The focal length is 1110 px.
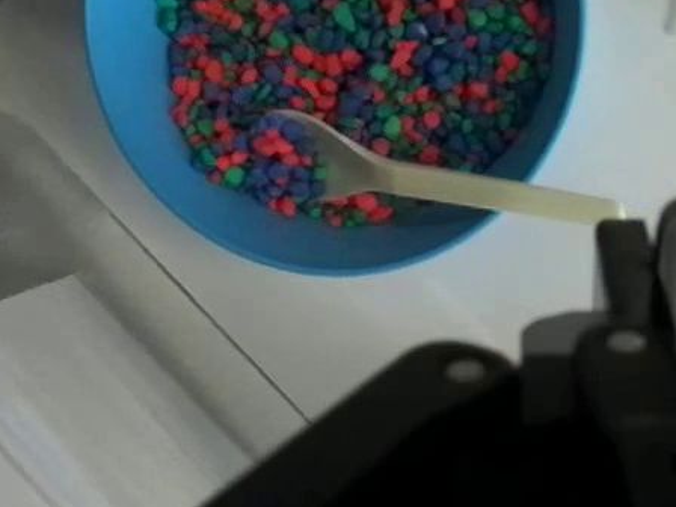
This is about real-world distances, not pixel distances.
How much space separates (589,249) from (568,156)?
0.038 m

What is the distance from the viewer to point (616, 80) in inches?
16.27

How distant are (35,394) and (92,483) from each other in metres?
0.041

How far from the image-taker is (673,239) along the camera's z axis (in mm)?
147

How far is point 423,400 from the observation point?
0.115 m

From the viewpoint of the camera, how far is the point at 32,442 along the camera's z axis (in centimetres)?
37.5

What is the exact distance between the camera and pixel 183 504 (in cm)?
43.6

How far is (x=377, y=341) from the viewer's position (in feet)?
1.537

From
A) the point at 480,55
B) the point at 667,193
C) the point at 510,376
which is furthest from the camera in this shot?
the point at 667,193

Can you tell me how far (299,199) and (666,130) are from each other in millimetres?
142

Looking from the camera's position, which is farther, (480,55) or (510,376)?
(480,55)

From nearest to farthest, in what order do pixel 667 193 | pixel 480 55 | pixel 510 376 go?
pixel 510 376, pixel 480 55, pixel 667 193

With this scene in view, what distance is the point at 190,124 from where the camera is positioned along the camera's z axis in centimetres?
42.0

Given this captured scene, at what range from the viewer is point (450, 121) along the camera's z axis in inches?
15.63

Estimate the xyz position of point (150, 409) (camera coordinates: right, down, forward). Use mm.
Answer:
(-73, 62, 462)

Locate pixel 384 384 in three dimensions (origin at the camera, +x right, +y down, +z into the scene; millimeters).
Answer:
(5, 14, 120)

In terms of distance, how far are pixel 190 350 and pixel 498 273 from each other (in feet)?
0.459

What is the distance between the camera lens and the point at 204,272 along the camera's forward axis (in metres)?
0.486

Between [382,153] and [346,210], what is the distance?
0.025m

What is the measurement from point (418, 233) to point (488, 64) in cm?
6.5

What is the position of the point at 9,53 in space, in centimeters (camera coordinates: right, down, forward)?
(-13.6, -8.5, 49.1)
